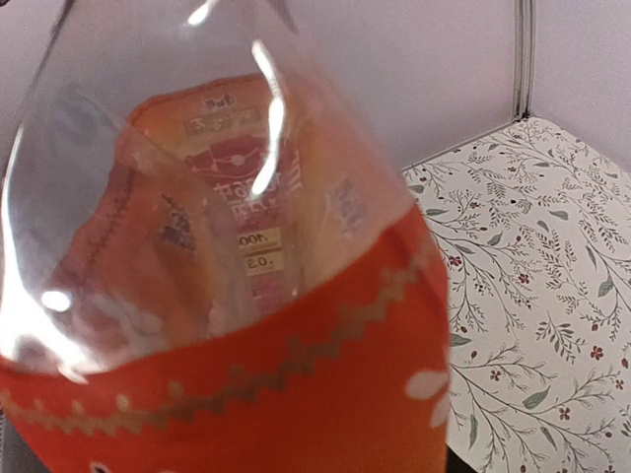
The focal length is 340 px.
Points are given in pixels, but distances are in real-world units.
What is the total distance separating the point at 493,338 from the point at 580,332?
10.6 cm

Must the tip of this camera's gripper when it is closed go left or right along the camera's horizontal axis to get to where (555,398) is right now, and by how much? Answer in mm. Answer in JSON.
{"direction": "right", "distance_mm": 234}

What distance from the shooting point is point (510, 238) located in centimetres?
39.0

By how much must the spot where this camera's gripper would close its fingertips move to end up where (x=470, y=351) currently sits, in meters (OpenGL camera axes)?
(0.159, -0.069, -0.218)

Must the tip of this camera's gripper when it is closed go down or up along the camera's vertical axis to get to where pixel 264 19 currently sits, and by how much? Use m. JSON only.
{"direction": "up", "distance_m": 0.335}

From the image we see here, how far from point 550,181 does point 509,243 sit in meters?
0.160

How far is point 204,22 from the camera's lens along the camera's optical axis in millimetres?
350

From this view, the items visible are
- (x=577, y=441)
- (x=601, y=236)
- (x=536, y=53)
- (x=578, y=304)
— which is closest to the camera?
(x=577, y=441)

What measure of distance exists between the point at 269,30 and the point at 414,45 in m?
0.232

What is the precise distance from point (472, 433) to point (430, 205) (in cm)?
31.3

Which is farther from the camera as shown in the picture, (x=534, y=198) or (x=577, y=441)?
(x=534, y=198)

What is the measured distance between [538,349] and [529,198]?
23.7 cm

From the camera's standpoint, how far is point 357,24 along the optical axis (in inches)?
16.23

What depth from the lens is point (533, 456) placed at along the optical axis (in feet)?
0.712

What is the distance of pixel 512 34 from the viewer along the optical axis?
49.7 centimetres

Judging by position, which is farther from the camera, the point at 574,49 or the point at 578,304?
the point at 574,49

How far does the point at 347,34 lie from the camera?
419mm

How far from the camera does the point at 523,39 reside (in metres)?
0.494

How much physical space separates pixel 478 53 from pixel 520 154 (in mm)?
199

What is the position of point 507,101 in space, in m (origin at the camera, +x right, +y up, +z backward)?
(0.402, 0.283, -0.595)

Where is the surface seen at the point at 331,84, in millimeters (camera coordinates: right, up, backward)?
(21, 215, -448)

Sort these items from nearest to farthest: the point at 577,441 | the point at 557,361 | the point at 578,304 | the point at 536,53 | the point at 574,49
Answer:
the point at 577,441
the point at 557,361
the point at 578,304
the point at 574,49
the point at 536,53

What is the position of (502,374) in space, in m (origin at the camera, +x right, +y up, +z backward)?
(0.186, -0.141, -0.282)

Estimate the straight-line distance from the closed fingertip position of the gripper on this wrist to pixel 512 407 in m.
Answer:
0.274

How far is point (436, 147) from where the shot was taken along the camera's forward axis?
598 mm

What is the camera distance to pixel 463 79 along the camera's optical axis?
20.74 inches

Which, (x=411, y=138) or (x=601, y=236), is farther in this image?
(x=411, y=138)
